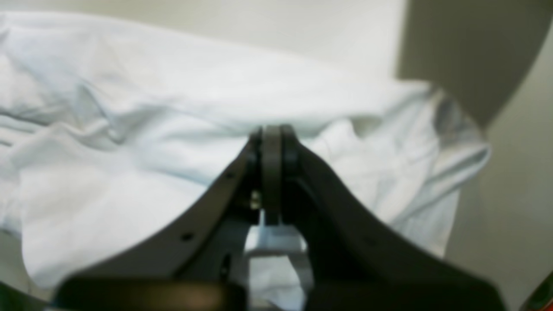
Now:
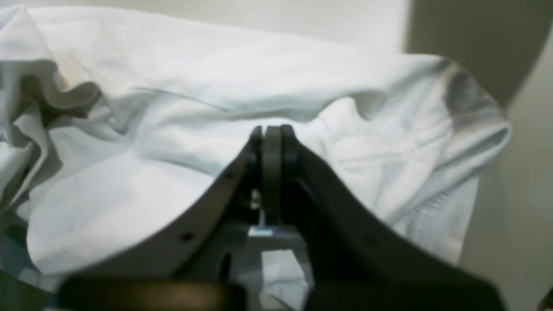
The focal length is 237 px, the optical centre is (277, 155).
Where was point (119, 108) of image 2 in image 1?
[118, 120]
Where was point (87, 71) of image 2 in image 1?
[85, 83]
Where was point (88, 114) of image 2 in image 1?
[85, 126]
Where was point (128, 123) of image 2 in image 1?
[127, 134]
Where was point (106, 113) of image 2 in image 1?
[104, 125]
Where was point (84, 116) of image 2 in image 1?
[81, 128]
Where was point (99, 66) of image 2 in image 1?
[96, 76]
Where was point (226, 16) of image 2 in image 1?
[223, 27]
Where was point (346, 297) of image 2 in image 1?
on the gripper
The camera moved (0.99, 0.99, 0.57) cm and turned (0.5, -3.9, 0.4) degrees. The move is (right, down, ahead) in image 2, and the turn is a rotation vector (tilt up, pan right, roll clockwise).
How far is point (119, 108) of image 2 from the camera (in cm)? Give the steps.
Match in image 1: (118, 120)
Lens distortion: small
Without the rotation = (118, 120) rotated by (-0.5, 3.9, -0.4) degrees = (140, 125)
Disparity in x = 140 - 119 = 21 px
Pixels from centre = 140 - 277 = -137 px
Depth = (focal length · move right - pixels from centre · move ahead) / disparity = (237 · 0.99 - (-137) · 0.57) / 21 = (234.63 - (-78.09)) / 21 = 312.72 / 21 = 14.9 cm
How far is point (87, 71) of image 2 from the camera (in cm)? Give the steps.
Match in image 1: (85, 83)
Lens distortion: small
Without the rotation = (85, 83) rotated by (-0.5, 3.9, -0.4) degrees = (110, 90)
Disparity in x = 110 - 87 = 23 px
Pixels from centre = 110 - 277 = -167 px
Depth = (focal length · move right - pixels from centre · move ahead) / disparity = (237 · 0.99 - (-167) · 0.57) / 23 = (234.63 - (-95.19)) / 23 = 329.82 / 23 = 14.3 cm
